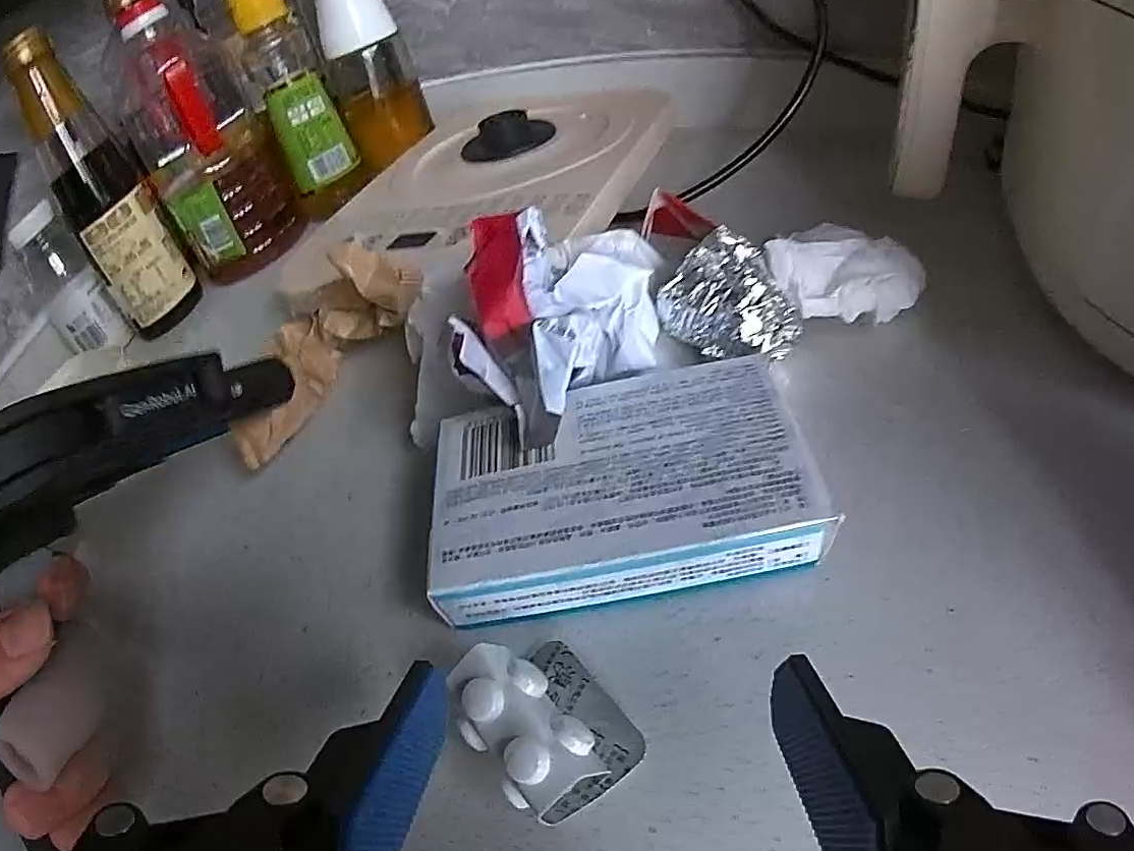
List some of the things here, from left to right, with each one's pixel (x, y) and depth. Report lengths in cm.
- crumpled brown paper: [370, 295]; 21.6 cm
- crumpled white paper: [589, 297]; 18.1 cm
- white medicine box: [658, 481]; 16.3 cm
- crumpled aluminum foil: [723, 299]; 18.5 cm
- crumpled white paper: [826, 270]; 19.7 cm

